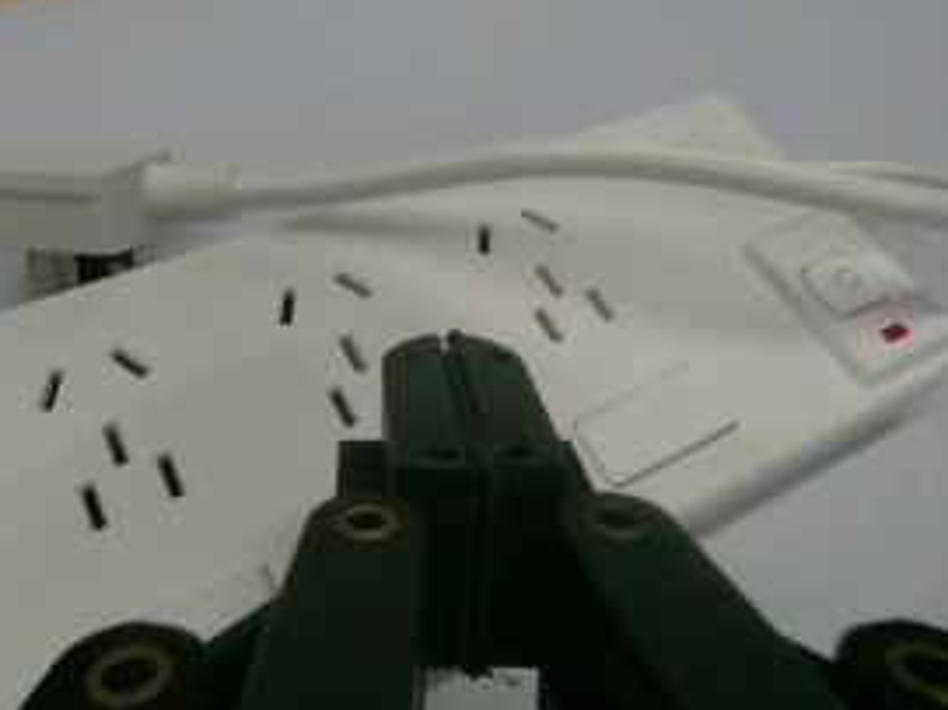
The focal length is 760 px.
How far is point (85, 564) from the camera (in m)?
0.115
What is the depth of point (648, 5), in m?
0.248
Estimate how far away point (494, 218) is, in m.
0.160
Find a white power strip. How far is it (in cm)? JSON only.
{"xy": [64, 459], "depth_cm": 12.4}
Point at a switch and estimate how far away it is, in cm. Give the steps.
Pixel: (848, 278)
Edges: (837, 256), (863, 309)
Span in pixels = sqrt((863 - 837)**2 + (309 - 256)**2) = 59 px
Physical span ~ 1.3 cm
Distance from the camera = focal length * physical span / span in pixels = 760 * 1.3 / 59 = 16.7 cm
